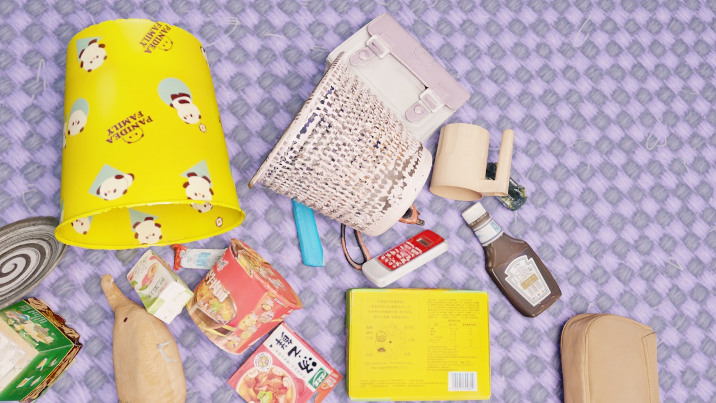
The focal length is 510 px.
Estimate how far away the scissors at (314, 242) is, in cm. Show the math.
Opposite edges: (294, 215), (424, 222)
Physical size across the line of sight ≈ 20.8 cm
Size in the image = √((424 - 294)² + (222 - 215)²) = 130 px
Distance = focal length × physical size / size in the image = 510 × 20.8 / 130 = 81.6 cm
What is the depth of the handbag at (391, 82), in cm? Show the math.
Opposite edges: (351, 36), (442, 124)
Physical size across the line of sight ≈ 20.1 cm
Size in the image = √((442 - 351)² + (124 - 36)²) = 127 px
Distance = focal length × physical size / size in the image = 510 × 20.1 / 127 = 80.7 cm
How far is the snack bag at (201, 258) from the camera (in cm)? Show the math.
Opposite edges: (173, 250), (225, 249)
Physical size across the line of sight ≈ 7.8 cm
Size in the image = √((225 - 173)² + (250 - 249)²) = 52 px
Distance = focal length × physical size / size in the image = 510 × 7.8 / 52 = 76.5 cm
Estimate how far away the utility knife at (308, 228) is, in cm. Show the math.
Opposite edges: (300, 202), (314, 266)
Physical size across the line of sight ≈ 10.3 cm
Size in the image = √((314 - 300)² + (266 - 202)²) = 66 px
Distance = focal length × physical size / size in the image = 510 × 10.3 / 66 = 79.6 cm
